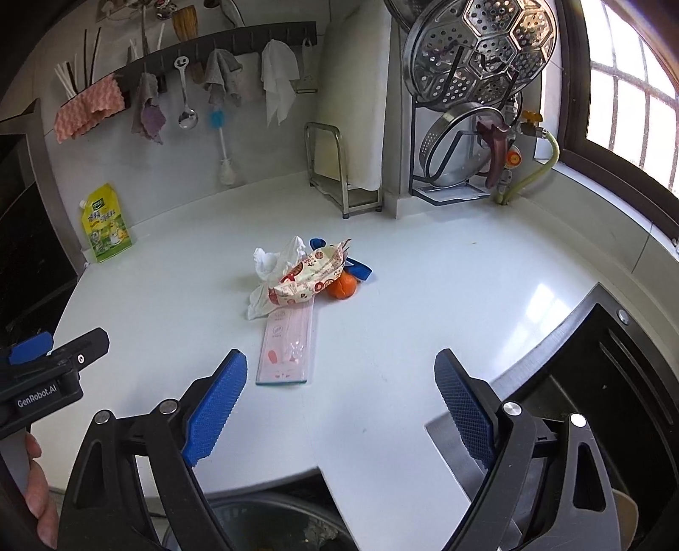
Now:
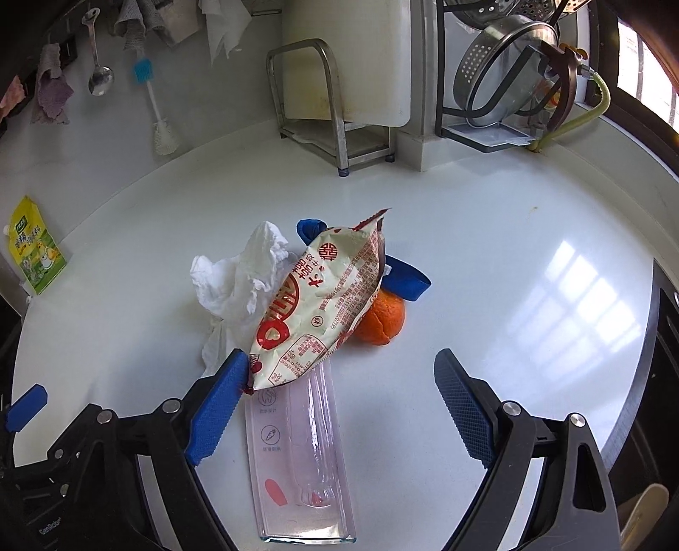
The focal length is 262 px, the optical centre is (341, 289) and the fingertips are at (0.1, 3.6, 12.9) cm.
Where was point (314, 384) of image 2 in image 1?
[305, 313]
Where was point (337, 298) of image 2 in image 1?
[320, 273]
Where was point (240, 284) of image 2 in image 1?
[279, 264]
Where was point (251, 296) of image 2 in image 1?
[284, 268]
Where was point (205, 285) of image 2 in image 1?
[260, 262]
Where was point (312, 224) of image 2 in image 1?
[317, 241]
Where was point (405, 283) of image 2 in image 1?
[359, 270]
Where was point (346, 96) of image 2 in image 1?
[349, 167]
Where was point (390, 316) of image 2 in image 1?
[346, 282]
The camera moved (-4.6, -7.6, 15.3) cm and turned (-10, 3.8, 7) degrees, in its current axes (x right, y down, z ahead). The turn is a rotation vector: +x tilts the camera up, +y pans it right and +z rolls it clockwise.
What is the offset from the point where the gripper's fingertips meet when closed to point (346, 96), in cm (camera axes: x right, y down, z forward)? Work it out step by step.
Same point in image 1: (349, 167)
Lens distortion: too large to triangulate
Depth ≈ 20.4 cm
Right of the camera ≈ 0.6 cm
Down from the camera ≈ -18.9 cm
From the fingertips = (right, down, depth) - fingertips = (0.6, -18.9, 20.4) - (0.1, 3.6, 12.9) = (0.5, -22.5, 7.5) cm
Between the fingers? no
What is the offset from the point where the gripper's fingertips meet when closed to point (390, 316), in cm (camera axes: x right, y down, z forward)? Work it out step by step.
Same point in image 1: (346, 282)
Lens distortion: small
With the camera's turn undone = (346, 282) rotated by (10, -3.8, -7) degrees = (325, 236)
Parallax in y = 236 - 316 = -80 px
Pixels from centre = 236 - 289 = -53 px
Depth = (focal length * move down - pixels from centre * move ahead) / parallax = (262 * (-7.6) - (-53) * 15.3) / (-80) = (-1991.2 - (-810.9)) / (-80) = -1180.3 / (-80) = 14.8 cm
Right of the camera ≈ 2.9 cm
Down from the camera ≈ 1.6 cm
From the fingertips = (right, down, depth) - fingertips = (2.9, 1.6, 14.8) - (0.1, 3.6, 12.9) = (2.8, -2.0, 1.9) cm
Between the fingers? no
